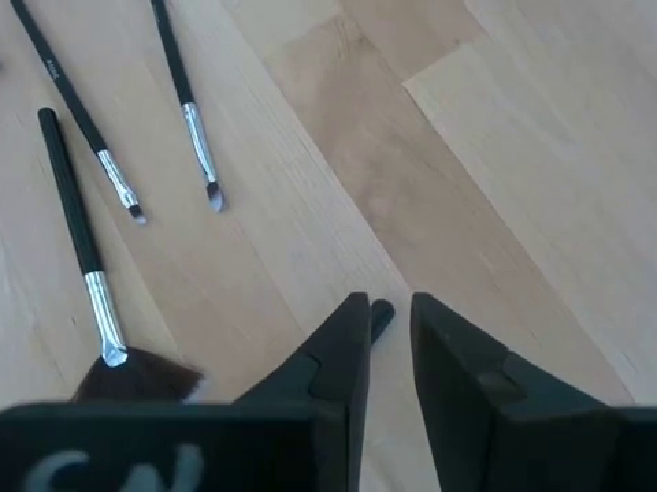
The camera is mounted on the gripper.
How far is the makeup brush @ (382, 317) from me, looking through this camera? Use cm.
17.3 cm
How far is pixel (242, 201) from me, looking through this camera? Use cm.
19.5 cm
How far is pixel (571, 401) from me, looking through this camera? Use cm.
5.9 cm
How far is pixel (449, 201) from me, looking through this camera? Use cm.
18.4 cm
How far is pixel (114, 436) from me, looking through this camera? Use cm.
3.5 cm
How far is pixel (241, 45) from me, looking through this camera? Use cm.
21.3 cm
